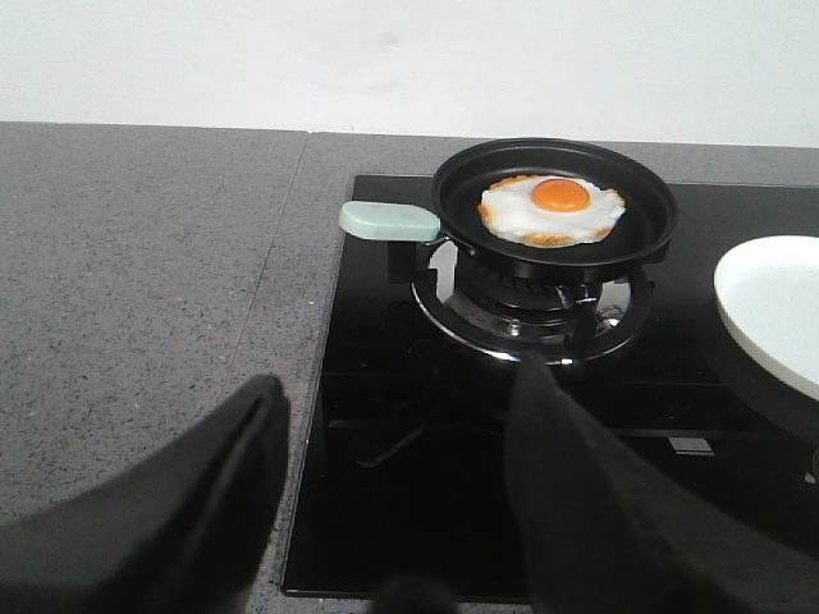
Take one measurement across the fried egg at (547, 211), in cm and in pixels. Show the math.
Physical size ≈ 10.0 cm
Opposite edges: (480, 211), (623, 211)
Apparent size = 623 - 480 = 143 px
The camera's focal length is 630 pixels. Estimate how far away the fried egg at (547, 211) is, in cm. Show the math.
Depth = focal length · physical size / apparent size = 630 · 10.0 / 143 = 44.1 cm
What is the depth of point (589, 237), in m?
0.42
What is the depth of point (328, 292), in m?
0.48
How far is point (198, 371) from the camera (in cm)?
41.4
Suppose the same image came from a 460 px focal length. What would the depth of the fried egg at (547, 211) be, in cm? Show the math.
Depth = focal length · physical size / apparent size = 460 · 10.0 / 143 = 32.2 cm
